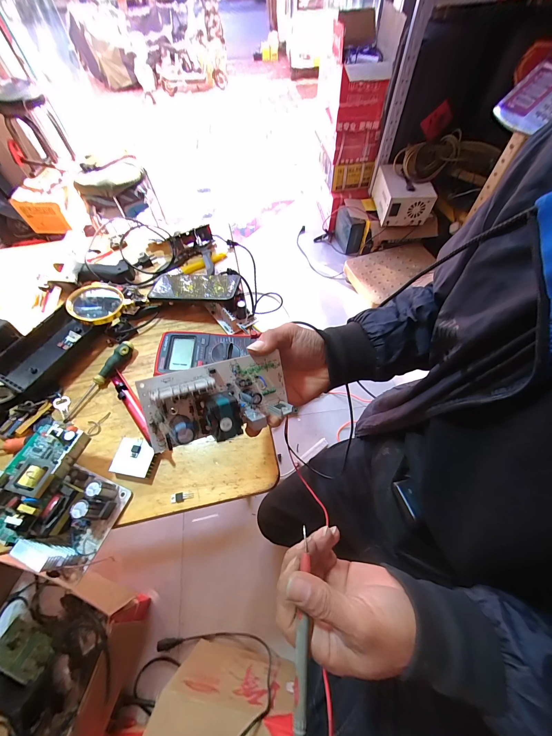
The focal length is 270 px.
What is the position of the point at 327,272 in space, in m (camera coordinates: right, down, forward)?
(0.267, -0.496, 1.403)

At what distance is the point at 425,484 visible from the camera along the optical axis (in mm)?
329

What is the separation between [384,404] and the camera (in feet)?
1.520

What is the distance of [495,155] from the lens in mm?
1129

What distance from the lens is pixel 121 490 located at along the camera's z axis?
1.205 ft

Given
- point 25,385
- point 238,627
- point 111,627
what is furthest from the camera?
point 238,627

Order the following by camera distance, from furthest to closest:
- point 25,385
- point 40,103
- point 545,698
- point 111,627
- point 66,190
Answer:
1. point 66,190
2. point 40,103
3. point 111,627
4. point 25,385
5. point 545,698

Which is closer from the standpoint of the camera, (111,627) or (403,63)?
(111,627)

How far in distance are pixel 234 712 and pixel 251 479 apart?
0.418m

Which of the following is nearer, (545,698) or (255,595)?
(545,698)

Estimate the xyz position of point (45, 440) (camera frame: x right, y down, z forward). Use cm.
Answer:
(-30.3, 9.5, 35.5)

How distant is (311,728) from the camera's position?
1.211 feet

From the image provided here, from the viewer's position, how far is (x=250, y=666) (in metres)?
0.601

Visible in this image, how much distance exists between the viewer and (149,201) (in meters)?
1.193

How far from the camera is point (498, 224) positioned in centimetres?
21.5

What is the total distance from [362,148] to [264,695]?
185.8 centimetres

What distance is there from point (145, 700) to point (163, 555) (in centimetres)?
28.7

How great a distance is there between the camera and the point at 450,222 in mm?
1234

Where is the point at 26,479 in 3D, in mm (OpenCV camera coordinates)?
(-286, 128, 310)

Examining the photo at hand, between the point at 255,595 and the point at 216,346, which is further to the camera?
the point at 255,595

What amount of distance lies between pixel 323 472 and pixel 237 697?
16.19 inches

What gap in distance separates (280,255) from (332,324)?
0.515 metres

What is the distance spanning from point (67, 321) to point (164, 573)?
0.755 m
